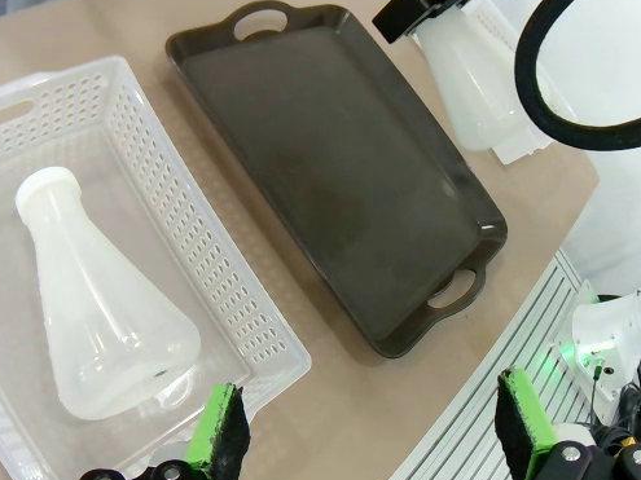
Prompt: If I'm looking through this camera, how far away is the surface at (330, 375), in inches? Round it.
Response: Roughly 16 in.

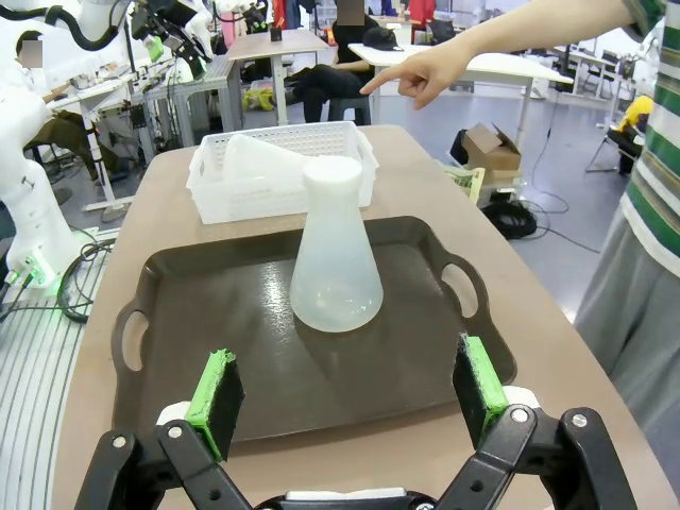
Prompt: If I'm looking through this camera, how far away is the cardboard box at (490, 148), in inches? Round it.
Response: Roughly 77 in.

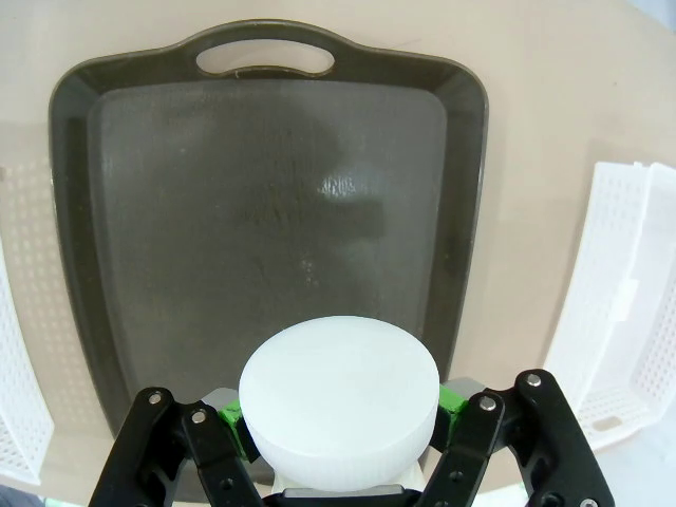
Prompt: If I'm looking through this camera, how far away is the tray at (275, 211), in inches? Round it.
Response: Roughly 10 in.

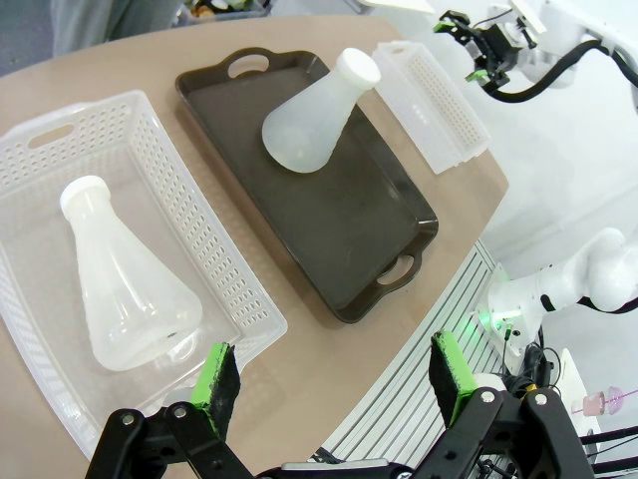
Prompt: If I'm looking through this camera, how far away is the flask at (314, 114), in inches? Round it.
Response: Roughly 16 in.

